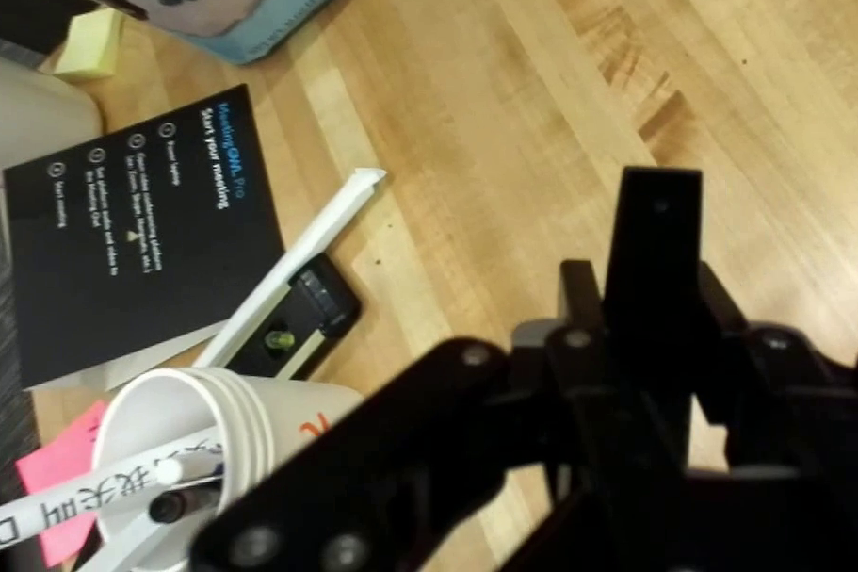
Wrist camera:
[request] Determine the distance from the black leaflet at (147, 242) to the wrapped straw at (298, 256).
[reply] about 11.6 cm
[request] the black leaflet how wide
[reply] about 17.1 cm
